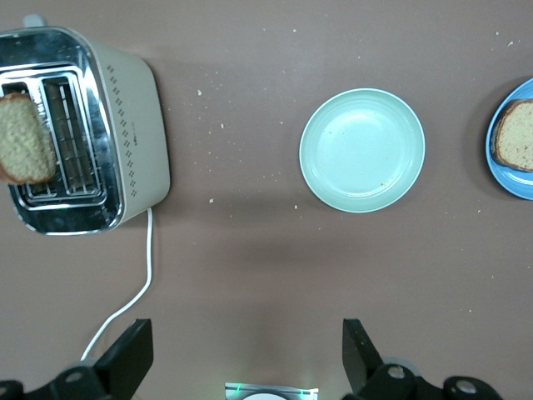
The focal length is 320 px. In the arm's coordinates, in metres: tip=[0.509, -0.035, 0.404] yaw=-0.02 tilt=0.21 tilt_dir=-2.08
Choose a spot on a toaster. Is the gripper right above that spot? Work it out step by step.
Toaster: at (84, 142)
Spot straight below the gripper: (286, 175)
Offset right in the image ≈ -0.236 m
Offset up in the image ≈ 0.075 m
Image right, in the arm's axes = (cos(yaw), sin(yaw)) = (cos(-0.02), sin(-0.02)) = (1.000, -0.020)
Image up, in the arm's axes = (-sin(yaw), cos(yaw)) = (0.020, 1.000)
Move = offset right × image right + offset up × image up = -0.236 × (1.000, -0.020) + 0.075 × (0.020, 1.000) = (-0.234, 0.080) m
Target = tip + move = (0.509, -0.035) + (-0.234, 0.080) = (0.275, 0.045) m
Distance to move = √((-0.234)² + 0.080²) = 0.247 m
Lined up (within 0.02 m)? 0.247 ≥ 0.02, so no
